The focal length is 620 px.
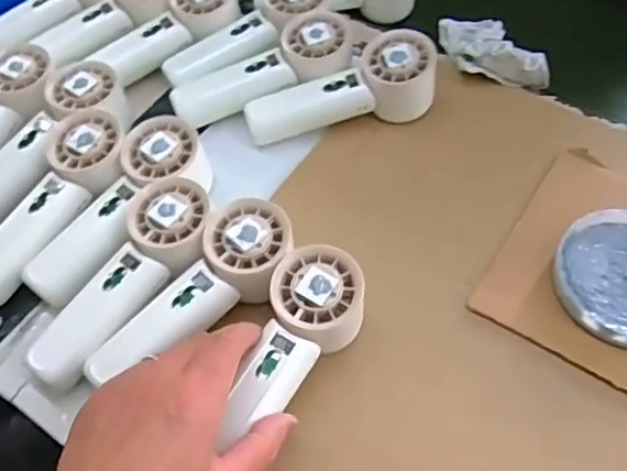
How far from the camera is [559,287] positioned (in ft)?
1.38

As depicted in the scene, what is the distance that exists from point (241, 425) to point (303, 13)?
1.150 feet

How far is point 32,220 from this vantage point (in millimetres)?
445

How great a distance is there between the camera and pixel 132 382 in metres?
0.32

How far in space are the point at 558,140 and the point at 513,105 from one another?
0.167 feet

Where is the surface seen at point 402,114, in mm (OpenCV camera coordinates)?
(74, -100, 517)

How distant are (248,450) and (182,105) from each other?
298mm

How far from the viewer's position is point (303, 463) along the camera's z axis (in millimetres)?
378

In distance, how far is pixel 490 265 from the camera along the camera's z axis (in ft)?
1.46

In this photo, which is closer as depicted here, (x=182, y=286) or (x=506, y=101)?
(x=182, y=286)

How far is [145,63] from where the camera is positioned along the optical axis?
541 millimetres

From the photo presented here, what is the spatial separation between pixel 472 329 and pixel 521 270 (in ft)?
0.20

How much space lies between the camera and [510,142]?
1.645ft

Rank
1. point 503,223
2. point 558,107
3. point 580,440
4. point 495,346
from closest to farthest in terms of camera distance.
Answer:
1. point 580,440
2. point 495,346
3. point 503,223
4. point 558,107

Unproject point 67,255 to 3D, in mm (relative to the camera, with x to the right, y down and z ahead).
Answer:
(-172, 14, 436)

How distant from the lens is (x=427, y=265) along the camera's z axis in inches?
17.76

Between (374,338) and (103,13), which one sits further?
(103,13)

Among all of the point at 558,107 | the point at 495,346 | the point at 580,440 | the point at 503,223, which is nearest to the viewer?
the point at 580,440

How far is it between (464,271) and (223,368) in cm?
20.3

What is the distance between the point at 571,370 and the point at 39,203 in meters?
0.38

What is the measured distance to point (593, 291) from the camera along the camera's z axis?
425 mm

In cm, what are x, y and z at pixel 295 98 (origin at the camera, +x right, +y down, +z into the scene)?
(-1.5, -11.1, 50.3)

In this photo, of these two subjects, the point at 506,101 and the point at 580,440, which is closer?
the point at 580,440
